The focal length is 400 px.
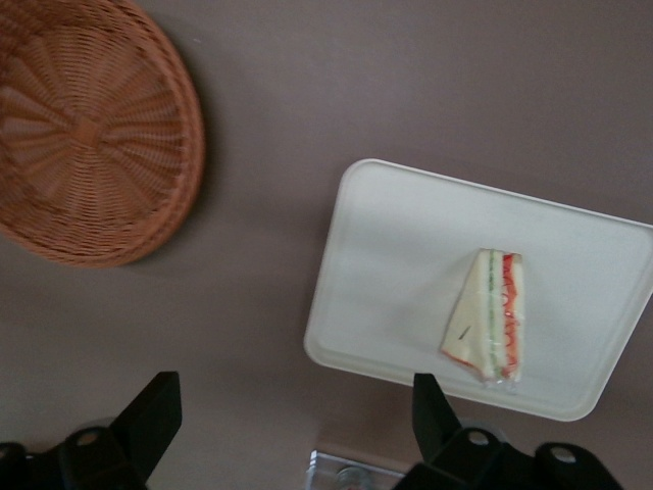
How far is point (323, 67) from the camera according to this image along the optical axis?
425 mm

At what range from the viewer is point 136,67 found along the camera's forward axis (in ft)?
1.375

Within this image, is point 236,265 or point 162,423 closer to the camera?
point 162,423

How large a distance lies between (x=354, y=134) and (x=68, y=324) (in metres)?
0.449

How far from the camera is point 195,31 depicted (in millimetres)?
422

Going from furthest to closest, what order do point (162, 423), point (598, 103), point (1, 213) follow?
1. point (1, 213)
2. point (598, 103)
3. point (162, 423)

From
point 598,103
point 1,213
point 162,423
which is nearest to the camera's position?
point 162,423

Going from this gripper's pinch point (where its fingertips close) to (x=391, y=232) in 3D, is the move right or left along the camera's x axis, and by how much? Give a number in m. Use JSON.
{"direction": "right", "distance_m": 0.085}

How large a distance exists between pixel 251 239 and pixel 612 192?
415 millimetres

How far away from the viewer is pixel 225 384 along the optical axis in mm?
536

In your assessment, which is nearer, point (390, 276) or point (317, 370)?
point (390, 276)

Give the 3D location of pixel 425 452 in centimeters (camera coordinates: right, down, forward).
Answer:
(3.1, 6.5, 12.7)

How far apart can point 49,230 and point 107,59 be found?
0.675 ft

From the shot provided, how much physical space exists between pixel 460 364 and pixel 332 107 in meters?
0.353

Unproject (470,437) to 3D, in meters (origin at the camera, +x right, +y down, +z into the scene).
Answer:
(0.037, 0.049, 0.102)

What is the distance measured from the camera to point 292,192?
0.462 metres

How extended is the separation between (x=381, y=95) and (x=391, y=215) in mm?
133

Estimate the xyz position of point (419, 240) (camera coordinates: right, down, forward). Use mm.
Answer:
(107, -12, 467)

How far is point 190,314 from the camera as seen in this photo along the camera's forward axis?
0.512 m

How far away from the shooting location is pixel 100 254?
444 millimetres

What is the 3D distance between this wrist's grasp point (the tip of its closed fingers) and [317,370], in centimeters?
37.4

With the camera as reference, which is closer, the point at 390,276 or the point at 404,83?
the point at 404,83

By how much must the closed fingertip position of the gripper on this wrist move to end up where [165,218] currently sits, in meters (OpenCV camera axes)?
(-0.162, -0.086, 0.256)

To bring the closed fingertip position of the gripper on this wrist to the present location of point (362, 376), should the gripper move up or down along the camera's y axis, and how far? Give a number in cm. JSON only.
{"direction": "down", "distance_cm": 11.3}

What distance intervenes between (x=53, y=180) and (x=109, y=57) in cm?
15.9

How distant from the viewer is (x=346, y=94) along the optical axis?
43.1 cm

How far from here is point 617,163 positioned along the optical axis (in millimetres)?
429
